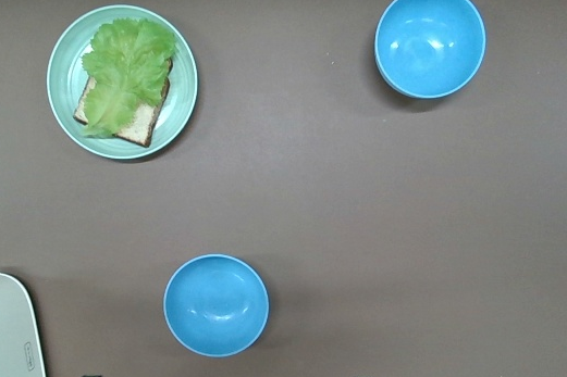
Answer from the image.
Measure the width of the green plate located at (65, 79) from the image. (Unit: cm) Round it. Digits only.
20
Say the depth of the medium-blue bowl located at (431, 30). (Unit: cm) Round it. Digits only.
55
